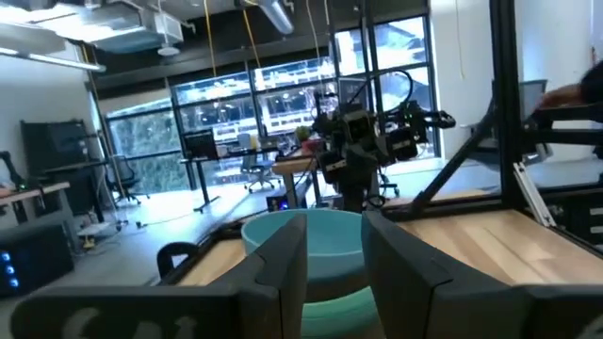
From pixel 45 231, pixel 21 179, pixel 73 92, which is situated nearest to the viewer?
pixel 45 231

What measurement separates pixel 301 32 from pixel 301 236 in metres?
5.027

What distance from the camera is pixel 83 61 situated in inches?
180.56

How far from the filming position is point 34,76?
3.915m

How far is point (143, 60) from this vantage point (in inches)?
195.47

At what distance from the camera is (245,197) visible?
519.2 centimetres

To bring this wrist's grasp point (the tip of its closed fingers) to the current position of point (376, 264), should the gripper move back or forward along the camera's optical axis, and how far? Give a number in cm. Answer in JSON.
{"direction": "back", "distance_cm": 2.1}

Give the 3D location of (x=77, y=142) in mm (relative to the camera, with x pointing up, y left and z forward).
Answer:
(424, 3189, 4244)

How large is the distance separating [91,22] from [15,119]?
1568mm

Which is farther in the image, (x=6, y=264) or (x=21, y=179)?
(x=21, y=179)

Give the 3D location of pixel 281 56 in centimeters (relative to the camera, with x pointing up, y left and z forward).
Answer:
(183.0, 36.7, 477.1)

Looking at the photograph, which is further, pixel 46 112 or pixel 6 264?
pixel 46 112

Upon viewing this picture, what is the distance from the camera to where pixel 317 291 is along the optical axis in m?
0.249

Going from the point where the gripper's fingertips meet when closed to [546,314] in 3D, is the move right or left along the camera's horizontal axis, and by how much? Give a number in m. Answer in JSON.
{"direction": "right", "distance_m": 0.019}

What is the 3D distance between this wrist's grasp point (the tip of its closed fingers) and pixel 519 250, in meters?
0.554

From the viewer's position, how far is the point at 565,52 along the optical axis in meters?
3.826

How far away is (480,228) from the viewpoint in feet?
2.058

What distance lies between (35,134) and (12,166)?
0.576 meters

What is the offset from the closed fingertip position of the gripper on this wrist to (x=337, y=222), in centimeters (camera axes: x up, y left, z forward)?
(-4.1, -2.9, 25.7)

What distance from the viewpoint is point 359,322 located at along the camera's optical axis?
255 millimetres

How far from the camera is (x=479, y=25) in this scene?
13.618 feet

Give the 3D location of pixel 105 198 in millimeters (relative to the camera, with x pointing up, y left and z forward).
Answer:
(-399, 3128, 4743)

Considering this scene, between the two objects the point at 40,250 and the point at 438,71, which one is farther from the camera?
the point at 438,71

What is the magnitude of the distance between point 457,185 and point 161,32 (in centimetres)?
458.0

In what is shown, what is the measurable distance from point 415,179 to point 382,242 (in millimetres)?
4426

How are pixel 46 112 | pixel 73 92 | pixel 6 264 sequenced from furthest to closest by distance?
pixel 73 92, pixel 46 112, pixel 6 264

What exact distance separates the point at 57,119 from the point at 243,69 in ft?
8.782
